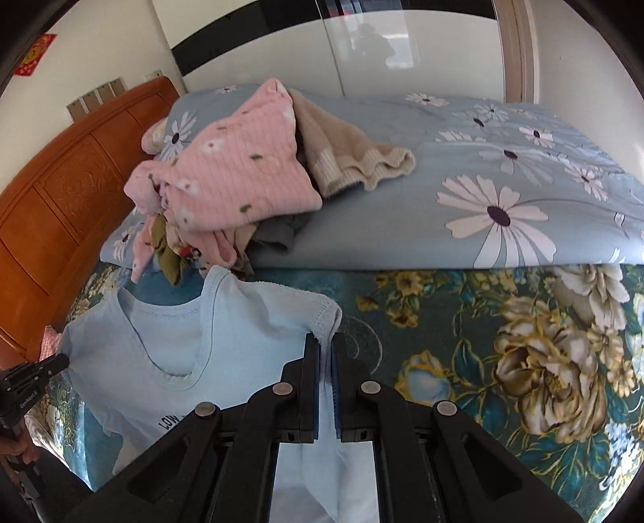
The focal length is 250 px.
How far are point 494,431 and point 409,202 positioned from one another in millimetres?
363

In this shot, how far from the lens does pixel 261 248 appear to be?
41.1cm

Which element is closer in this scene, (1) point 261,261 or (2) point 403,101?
(1) point 261,261

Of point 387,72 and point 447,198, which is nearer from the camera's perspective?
point 447,198

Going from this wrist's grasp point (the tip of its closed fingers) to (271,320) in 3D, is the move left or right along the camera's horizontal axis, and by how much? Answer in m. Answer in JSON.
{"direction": "left", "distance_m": 0.029}

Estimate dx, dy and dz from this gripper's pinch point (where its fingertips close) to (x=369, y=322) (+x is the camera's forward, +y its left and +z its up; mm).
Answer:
(200, -65, -25)

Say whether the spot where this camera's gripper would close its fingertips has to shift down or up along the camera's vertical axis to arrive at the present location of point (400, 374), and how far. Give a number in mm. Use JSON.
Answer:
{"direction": "down", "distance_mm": 81}

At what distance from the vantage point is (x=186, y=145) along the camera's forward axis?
794 millimetres

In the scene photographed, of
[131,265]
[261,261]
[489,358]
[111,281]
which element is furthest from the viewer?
[111,281]

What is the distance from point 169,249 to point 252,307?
0.406 metres

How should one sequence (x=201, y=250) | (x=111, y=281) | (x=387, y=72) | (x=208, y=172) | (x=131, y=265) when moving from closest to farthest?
(x=208, y=172) < (x=201, y=250) < (x=131, y=265) < (x=111, y=281) < (x=387, y=72)

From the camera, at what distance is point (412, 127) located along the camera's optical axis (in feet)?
2.046

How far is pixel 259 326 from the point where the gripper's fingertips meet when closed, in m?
0.037

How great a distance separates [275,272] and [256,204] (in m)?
0.142

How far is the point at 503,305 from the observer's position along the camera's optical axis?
0.906 feet

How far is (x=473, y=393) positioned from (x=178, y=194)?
481mm

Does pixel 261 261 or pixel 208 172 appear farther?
pixel 261 261

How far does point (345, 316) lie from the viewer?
0.345 m

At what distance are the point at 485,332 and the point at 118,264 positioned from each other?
0.917 m

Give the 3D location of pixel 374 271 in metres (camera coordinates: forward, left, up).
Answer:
(0.379, -0.082, 0.009)

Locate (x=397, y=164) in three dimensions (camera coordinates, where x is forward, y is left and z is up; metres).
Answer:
(0.439, -0.150, 0.222)

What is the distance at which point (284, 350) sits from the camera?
0.420 ft

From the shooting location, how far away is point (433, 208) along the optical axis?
0.363 metres

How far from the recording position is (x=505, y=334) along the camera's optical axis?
0.252 meters

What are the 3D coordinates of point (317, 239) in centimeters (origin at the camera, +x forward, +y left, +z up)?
(39.3, 0.7, 5.9)

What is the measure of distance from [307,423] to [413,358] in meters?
0.253

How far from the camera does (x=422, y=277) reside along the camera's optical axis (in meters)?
0.346
